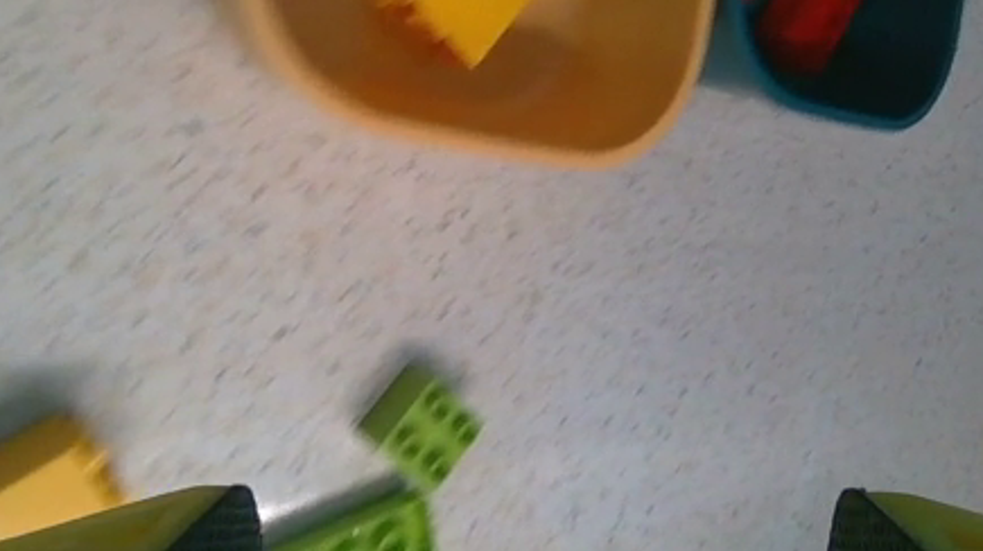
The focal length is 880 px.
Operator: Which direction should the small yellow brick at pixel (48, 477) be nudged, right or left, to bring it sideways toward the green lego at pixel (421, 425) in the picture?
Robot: right
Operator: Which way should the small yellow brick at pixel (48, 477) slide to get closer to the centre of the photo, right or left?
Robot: right
